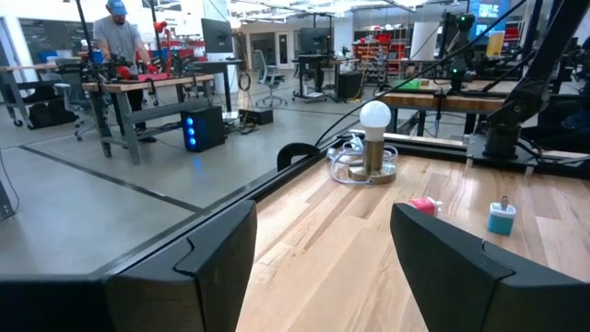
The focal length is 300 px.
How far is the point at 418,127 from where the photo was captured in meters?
2.278

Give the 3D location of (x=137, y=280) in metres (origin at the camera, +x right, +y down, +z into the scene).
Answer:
(-0.021, 0.015, 0.039)

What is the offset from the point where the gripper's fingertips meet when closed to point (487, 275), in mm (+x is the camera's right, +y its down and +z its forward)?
(29, 3, -49)

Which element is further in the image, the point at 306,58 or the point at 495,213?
the point at 306,58

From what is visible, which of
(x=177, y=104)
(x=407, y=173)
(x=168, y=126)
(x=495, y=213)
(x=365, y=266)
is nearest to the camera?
(x=365, y=266)

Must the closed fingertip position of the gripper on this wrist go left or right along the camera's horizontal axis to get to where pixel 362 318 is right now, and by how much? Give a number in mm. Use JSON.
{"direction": "right", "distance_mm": 54}

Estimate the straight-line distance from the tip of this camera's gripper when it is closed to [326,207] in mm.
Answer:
401

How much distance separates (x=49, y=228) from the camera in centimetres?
187.1

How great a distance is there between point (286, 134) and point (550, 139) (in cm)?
267.6

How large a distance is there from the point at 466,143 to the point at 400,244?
2.537 ft

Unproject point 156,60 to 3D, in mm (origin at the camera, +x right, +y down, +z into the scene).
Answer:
(-1403, -1078, 2954)

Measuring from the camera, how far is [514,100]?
1.927ft

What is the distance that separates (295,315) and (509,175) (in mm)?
540

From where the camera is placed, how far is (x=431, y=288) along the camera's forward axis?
0.081 m

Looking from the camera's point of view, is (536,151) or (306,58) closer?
(536,151)

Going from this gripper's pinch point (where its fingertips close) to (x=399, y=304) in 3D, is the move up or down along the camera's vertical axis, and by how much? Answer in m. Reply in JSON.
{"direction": "down", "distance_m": 0.121}

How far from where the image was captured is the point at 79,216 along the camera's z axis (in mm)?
2010

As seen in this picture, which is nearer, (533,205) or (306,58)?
(533,205)

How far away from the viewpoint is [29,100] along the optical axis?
4044 millimetres

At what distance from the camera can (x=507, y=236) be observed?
40.8 centimetres

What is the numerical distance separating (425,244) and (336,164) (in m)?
0.587

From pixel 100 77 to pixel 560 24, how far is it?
312.2 centimetres

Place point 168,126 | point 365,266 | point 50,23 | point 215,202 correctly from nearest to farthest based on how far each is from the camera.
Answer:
1. point 365,266
2. point 215,202
3. point 168,126
4. point 50,23

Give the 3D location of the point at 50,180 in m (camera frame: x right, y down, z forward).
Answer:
(-2.195, 0.103, 2.625)

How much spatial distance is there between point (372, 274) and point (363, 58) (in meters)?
4.615

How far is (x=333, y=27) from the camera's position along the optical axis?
469.4 cm

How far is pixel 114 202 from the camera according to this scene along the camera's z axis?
2.185m
